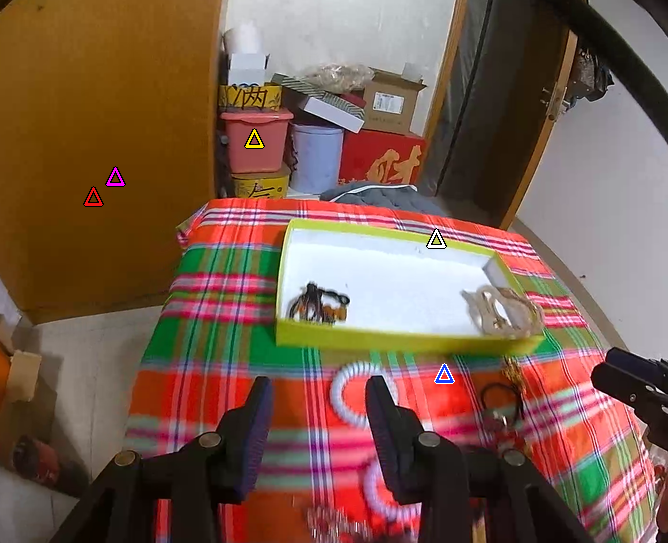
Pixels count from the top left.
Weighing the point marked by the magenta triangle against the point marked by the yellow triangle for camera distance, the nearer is the point marked by the magenta triangle.
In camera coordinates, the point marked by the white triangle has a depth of 0.354 m.
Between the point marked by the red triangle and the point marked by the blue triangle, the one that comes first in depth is the point marked by the blue triangle.
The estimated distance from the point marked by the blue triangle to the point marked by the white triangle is 0.179 m.
